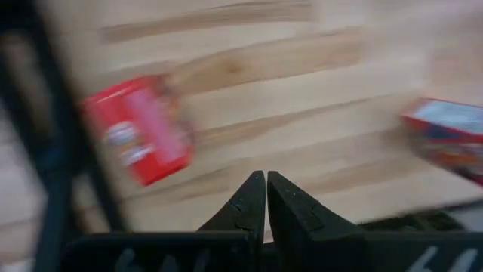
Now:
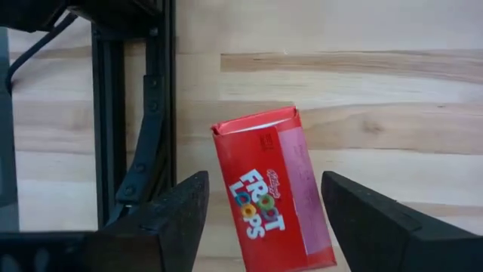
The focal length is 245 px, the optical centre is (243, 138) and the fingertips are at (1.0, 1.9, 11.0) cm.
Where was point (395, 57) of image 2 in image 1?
[240, 8]
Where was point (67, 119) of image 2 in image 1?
out of view
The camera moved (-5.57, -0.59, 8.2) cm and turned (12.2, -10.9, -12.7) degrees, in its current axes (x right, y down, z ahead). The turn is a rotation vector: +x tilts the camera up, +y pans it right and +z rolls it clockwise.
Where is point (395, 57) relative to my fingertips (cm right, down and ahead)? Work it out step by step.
Match in image 1: (240, 8)
Lens distortion: small
Corrected for the turn = (240, 8) rotated by (-12.2, 10.9, 12.7) degrees = (307, 74)
Shift in x = 307 - 395 = -88 px
Pixels from centre = 307 - 243 = 64 px
Depth = (focal length * move right - pixels from centre * move ahead) / shift = (245 * (-5.57) - 64 * 8.2) / (-88) = (-1364.65 - 524.8) / (-88) = -1889.45 / (-88) = 21.5 cm
Right of the camera ≈ 13.5 cm
Down from the camera ≈ -7.2 cm
From the fingertips = (right, down, depth) - fingertips = (13.5, -7.2, 21.5) - (1.0, 1.9, 11.0) = (12.5, -9.1, 10.5) cm
Between the fingers? no
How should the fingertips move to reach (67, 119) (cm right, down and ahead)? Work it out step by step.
Match in image 1: out of view, so can't triangulate
Depth ≈ 24.6 cm
Right of the camera ≈ -17.9 cm
Down from the camera ≈ -2.0 cm
From the fingertips = (right, down, depth) - fingertips = (-17.9, -2.0, 24.6) - (1.0, 1.9, 11.0) = (-18.9, -3.9, 13.6) cm
Between the fingers? no
